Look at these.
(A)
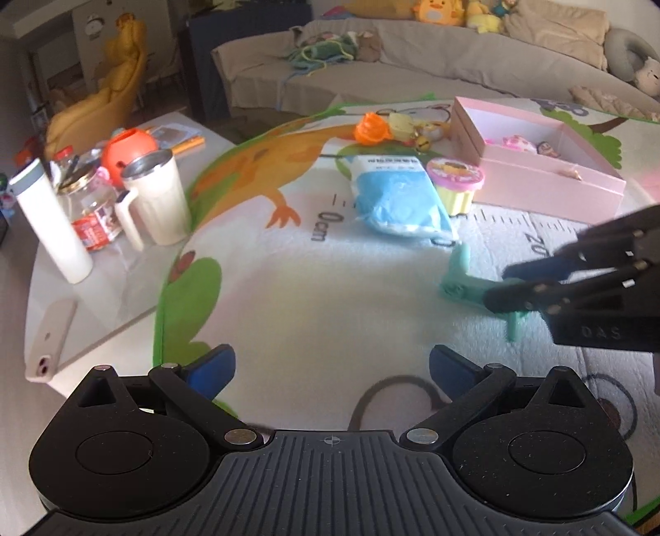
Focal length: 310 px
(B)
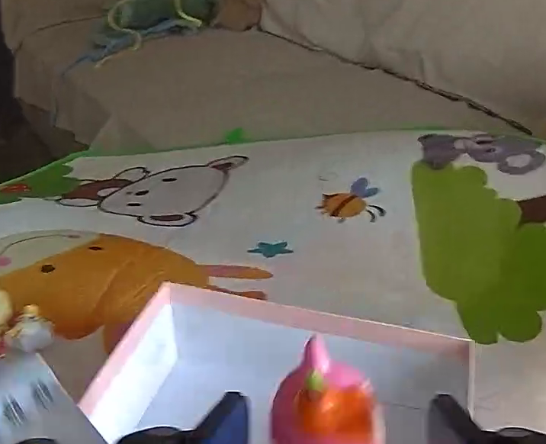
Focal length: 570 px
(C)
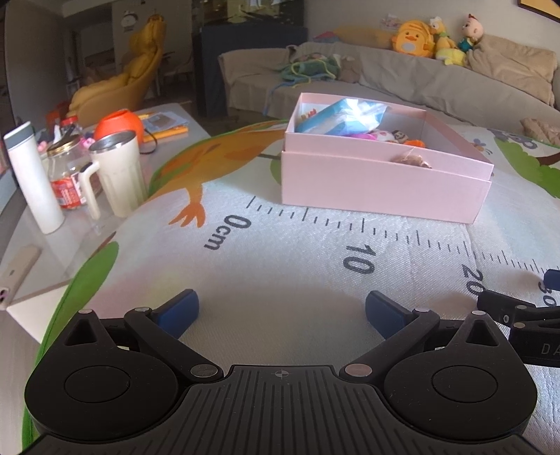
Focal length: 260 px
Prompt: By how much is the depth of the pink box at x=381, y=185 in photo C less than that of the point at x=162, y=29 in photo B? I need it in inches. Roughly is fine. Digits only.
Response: 50

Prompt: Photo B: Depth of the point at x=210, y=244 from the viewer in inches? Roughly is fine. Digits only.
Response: 24

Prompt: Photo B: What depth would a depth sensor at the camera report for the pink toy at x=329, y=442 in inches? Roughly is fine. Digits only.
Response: 5

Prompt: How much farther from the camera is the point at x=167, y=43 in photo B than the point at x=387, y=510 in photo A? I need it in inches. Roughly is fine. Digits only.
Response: 55

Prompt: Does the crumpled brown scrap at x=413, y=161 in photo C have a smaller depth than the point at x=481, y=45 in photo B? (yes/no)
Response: yes

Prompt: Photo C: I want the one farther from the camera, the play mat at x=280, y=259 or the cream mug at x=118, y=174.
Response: cream mug

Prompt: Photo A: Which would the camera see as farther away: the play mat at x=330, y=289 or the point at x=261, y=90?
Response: point at x=261, y=90

